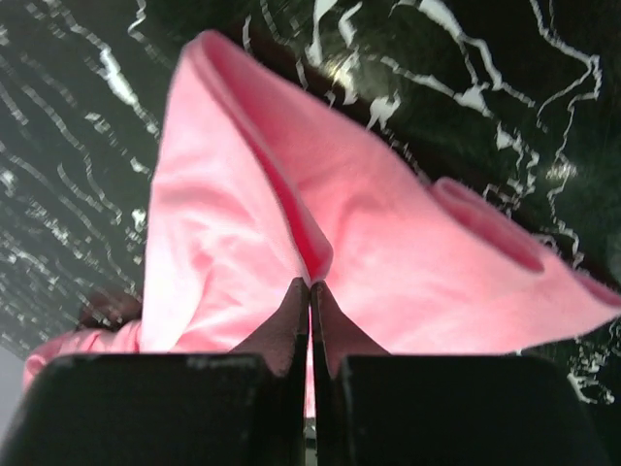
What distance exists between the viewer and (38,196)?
0.970ft

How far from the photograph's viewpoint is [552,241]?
0.529ft

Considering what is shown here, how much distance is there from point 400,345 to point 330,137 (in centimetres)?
13.7

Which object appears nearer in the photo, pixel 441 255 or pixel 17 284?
pixel 441 255

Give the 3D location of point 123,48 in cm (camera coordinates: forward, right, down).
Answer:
(17.8, -9.0, -8.9)

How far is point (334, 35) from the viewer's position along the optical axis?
14.0cm

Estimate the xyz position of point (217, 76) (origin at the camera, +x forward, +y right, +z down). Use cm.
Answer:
(15.7, -4.0, -6.7)

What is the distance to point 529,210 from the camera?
156mm

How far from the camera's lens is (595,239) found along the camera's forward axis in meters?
0.154

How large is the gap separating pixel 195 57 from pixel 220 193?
6.4cm

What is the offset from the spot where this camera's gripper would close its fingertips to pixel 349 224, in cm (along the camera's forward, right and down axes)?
(3.8, 1.9, -2.5)

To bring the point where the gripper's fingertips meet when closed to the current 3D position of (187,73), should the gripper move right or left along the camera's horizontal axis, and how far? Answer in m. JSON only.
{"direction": "left", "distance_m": 0.052}

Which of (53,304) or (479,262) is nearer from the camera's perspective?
(479,262)

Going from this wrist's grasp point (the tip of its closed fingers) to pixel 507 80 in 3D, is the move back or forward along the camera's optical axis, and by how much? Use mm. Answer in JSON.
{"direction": "back", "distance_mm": 20}

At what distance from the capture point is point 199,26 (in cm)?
15.7

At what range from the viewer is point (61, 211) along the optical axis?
297mm

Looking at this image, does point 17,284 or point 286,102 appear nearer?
point 286,102

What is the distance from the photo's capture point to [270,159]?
165mm

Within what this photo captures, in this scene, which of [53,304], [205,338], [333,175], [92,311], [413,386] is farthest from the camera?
[53,304]

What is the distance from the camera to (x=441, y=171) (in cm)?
15.9

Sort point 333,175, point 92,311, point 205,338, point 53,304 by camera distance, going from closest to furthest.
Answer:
point 333,175
point 205,338
point 92,311
point 53,304

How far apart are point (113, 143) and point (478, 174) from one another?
0.201 meters

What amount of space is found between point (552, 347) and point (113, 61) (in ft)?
0.879

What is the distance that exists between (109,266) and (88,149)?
5.05 inches

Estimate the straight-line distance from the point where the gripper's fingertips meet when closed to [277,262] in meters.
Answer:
0.062

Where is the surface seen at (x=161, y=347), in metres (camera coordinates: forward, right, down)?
(0.335, -0.135, 0.097)

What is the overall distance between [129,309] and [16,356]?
1.734ft
